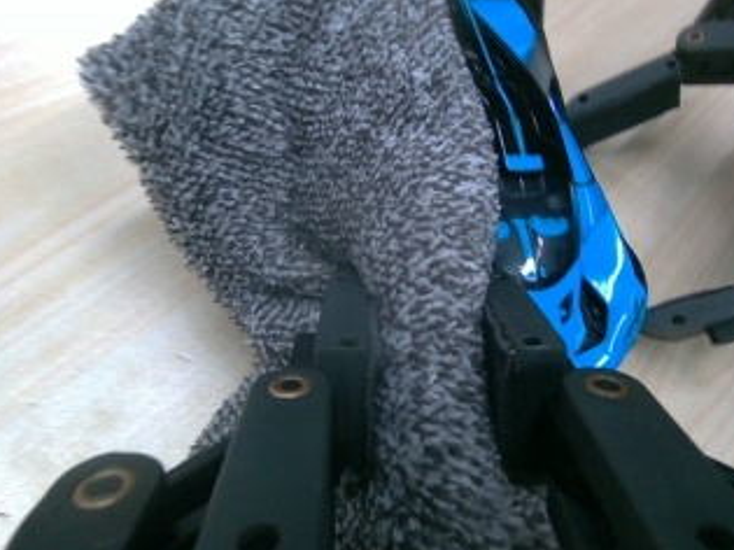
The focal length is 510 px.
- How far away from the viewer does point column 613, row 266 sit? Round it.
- around 14 cm
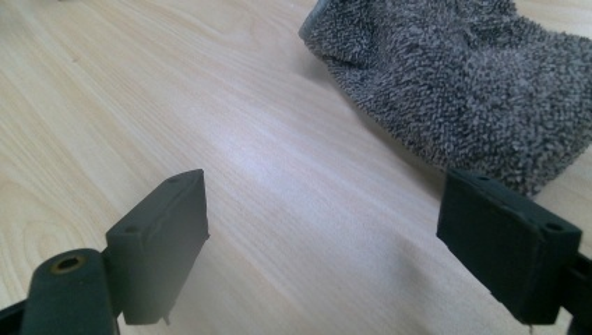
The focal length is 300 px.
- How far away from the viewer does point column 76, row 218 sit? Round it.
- around 16 cm
